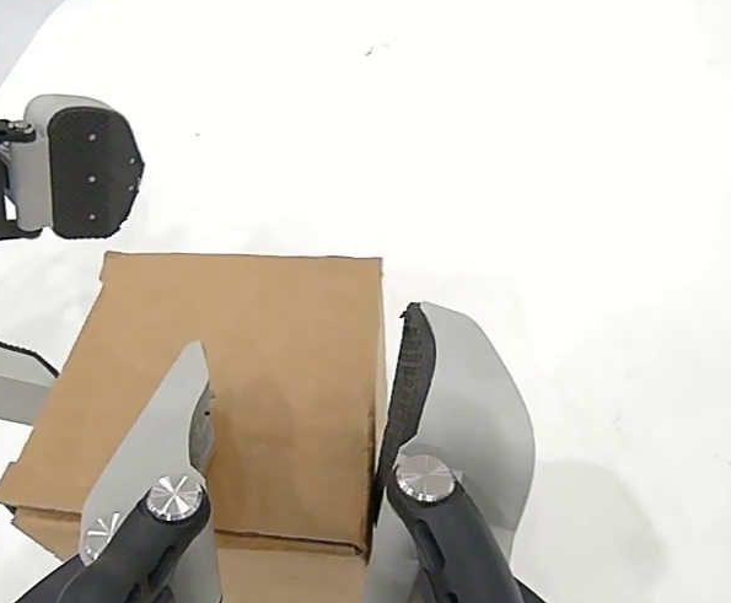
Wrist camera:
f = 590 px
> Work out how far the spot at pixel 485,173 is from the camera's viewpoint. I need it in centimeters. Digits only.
26.6
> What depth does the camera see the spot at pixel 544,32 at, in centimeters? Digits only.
29.5
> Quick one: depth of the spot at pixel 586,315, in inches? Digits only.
8.6
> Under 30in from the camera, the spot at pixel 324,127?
Yes.
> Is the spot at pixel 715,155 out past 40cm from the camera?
No.
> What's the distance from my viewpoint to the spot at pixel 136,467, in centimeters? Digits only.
8.9
